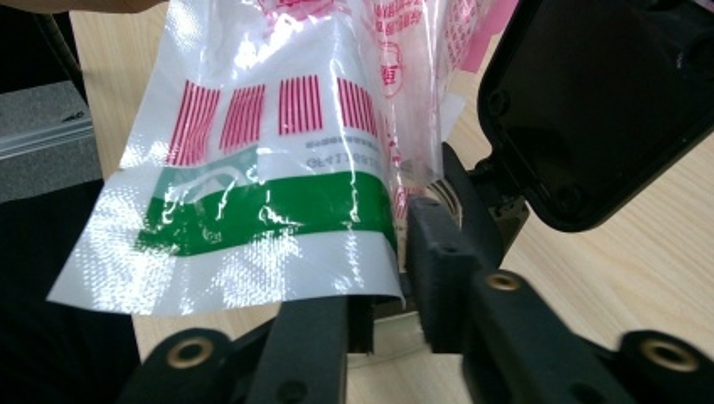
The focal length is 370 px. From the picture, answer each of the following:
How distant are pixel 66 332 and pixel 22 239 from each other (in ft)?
0.308

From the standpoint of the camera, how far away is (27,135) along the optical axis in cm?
114.3

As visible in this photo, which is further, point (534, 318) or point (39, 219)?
point (39, 219)

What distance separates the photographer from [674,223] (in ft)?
0.790

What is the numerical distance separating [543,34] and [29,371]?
362mm

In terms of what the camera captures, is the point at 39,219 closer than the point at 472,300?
No

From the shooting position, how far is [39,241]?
30.0 centimetres

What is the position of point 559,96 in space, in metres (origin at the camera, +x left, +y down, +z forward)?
(-0.064, -0.033, 0.114)

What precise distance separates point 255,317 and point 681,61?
192mm

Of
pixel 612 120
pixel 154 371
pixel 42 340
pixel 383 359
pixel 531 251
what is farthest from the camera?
pixel 42 340

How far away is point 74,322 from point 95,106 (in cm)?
16.8

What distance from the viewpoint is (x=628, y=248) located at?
0.227 m

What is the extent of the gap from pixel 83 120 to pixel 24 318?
1190mm

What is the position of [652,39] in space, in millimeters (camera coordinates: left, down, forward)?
(-71, -39, 87)

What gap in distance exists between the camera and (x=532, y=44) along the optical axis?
0.121 metres

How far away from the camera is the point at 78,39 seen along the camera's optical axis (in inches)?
13.75

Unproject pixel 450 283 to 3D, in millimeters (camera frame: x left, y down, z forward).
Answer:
(-20, 17, 76)

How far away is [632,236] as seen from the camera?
0.233m

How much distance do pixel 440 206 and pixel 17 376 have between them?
1.049 feet

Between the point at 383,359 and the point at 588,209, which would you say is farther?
the point at 383,359

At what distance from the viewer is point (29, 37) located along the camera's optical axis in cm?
105.9

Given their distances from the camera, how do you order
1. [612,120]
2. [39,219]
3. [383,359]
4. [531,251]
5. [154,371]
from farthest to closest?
[39,219] > [531,251] > [383,359] > [612,120] > [154,371]

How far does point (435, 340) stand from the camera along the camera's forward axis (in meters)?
0.079
